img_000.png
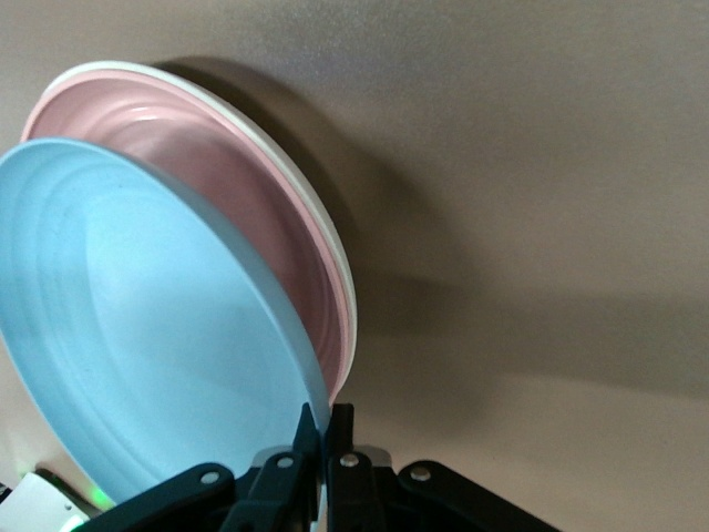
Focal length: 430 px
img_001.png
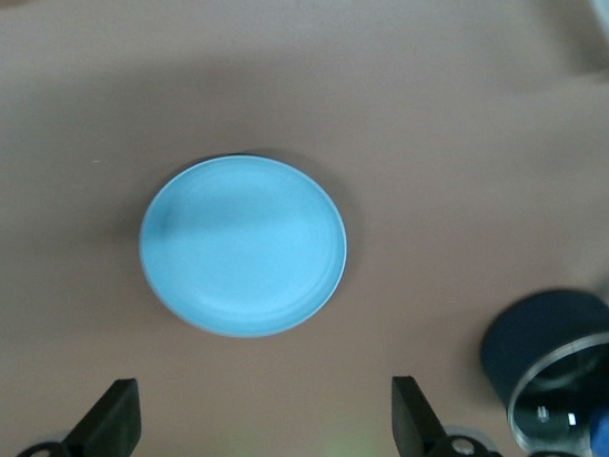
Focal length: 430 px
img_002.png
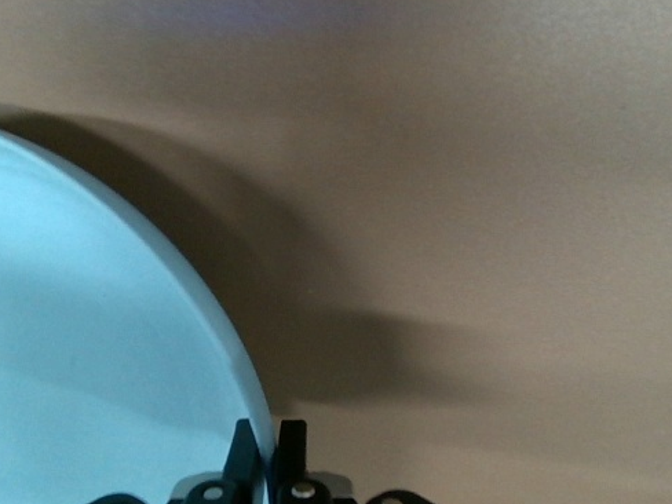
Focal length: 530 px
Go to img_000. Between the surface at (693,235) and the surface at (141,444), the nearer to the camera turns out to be the surface at (693,235).
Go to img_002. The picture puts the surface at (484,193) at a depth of 0.140 metres.
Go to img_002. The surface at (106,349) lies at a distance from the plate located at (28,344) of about 0.033 metres.
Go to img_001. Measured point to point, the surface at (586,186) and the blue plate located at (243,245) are 0.347 metres apart.
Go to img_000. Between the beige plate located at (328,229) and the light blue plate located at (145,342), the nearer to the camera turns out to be the beige plate.
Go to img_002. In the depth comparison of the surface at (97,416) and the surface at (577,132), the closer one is the surface at (577,132).
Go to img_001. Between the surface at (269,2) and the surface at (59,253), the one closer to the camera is the surface at (269,2).
